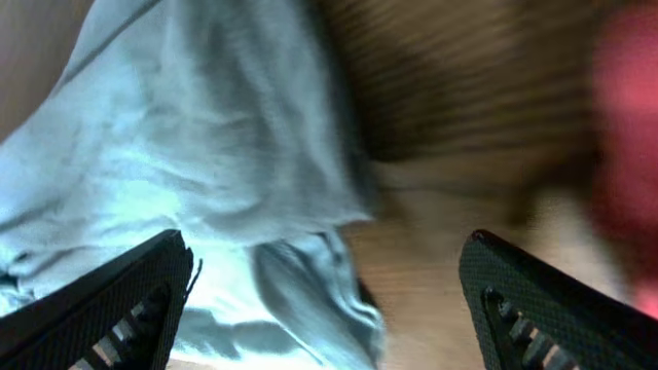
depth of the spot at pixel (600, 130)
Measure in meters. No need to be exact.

0.08 meters

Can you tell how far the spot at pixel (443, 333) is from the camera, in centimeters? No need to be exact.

12 centimeters

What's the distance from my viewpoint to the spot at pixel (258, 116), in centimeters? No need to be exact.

12 centimeters

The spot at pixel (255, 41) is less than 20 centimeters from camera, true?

Yep

